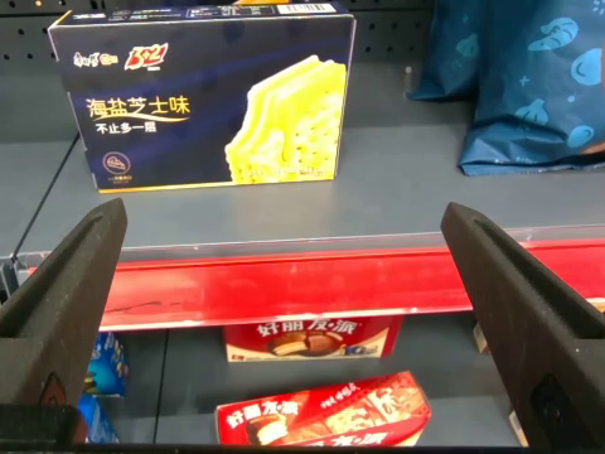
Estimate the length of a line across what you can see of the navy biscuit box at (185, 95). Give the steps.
Actual span ≈ 16.9 cm
Endpoints: (71, 102), (345, 87)
Apparent span = sqrt((345 - 71)^2 + (102 - 87)^2) = 274 px
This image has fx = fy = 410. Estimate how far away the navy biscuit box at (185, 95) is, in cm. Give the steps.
Depth = focal length * actual span / apparent span = 410 * 16.9 / 274 = 25.3 cm
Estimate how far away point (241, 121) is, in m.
0.263
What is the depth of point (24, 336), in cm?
7.5
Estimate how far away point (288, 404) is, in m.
0.478
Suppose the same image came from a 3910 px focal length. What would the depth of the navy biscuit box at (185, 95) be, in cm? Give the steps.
Depth = focal length * actual span / apparent span = 3910 * 16.9 / 274 = 241.2 cm
